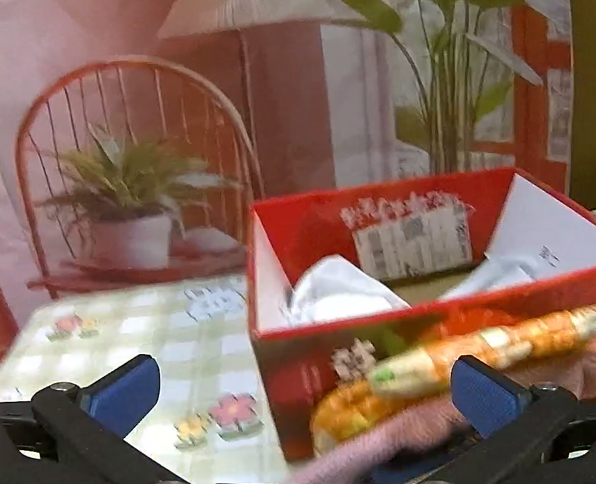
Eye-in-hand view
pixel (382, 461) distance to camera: 24.3 cm
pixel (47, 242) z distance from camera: 68.2 cm
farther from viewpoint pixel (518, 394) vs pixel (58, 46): Pixel (58, 46)
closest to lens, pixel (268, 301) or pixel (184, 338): Pixel (268, 301)
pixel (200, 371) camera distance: 41.6 cm
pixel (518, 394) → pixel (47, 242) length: 76.7 cm
